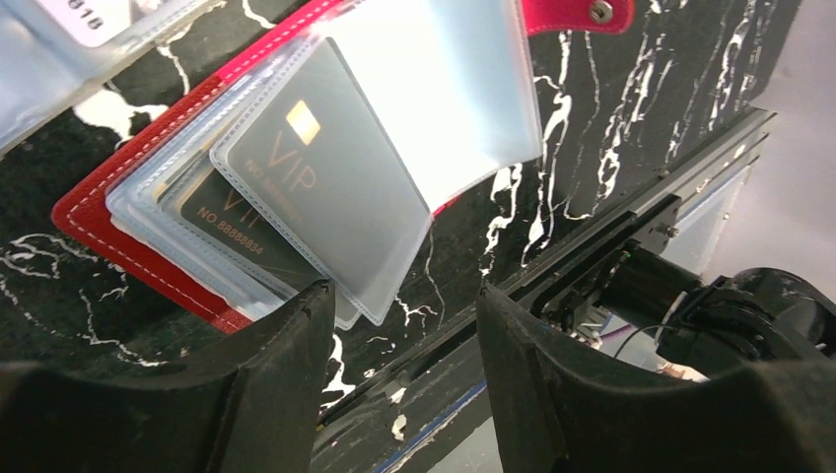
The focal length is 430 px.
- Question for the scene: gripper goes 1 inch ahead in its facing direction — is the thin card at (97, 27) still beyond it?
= No.
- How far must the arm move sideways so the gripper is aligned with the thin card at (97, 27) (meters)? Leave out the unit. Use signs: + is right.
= -0.066
